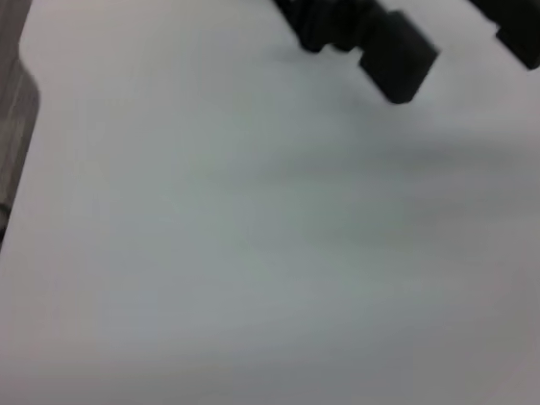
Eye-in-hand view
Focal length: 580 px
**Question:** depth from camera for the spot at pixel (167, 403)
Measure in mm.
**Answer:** Approximately 234 mm

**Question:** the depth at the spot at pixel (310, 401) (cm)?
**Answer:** Approximately 22.9 cm

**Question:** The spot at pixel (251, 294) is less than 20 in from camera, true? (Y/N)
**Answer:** Y

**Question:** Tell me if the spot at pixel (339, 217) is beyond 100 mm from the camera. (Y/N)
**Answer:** Y

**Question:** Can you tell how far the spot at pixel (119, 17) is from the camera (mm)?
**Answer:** Approximately 383 mm

